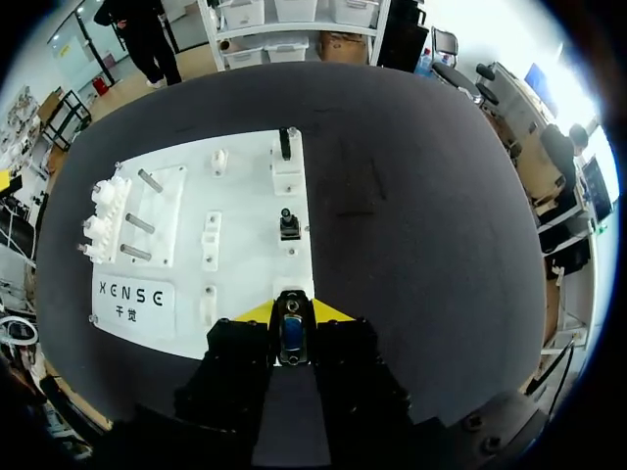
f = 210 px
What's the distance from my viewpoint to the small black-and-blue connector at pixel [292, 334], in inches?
That's 3.8 inches.
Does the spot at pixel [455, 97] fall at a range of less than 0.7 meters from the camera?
Yes.
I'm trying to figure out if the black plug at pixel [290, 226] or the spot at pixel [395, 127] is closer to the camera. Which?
The black plug at pixel [290, 226], I think.
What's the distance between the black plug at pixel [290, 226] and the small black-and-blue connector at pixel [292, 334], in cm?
It's about 9.0 centimeters.
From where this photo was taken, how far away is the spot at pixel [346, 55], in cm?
I'd say 102.9 centimeters.
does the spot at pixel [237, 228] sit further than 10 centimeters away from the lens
Yes.
